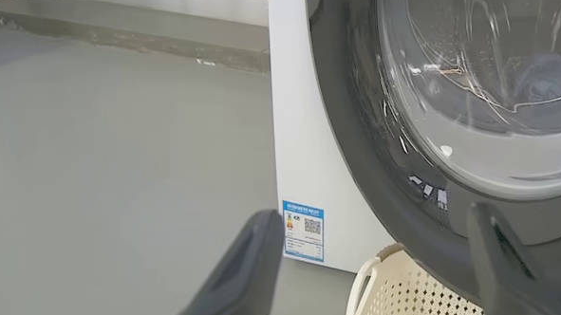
nearer the camera? the spot at [151, 162] or the spot at [13, 13]
the spot at [151, 162]

Is it more than 1400 mm from the camera to the spot at [356, 261]? (yes/no)
no

Q: distance between the spot at [91, 150] and the spot at [37, 206], in millimetres?
190 mm

What distance separates the spot at [91, 150] from the camera, in millimetres?
1081 mm

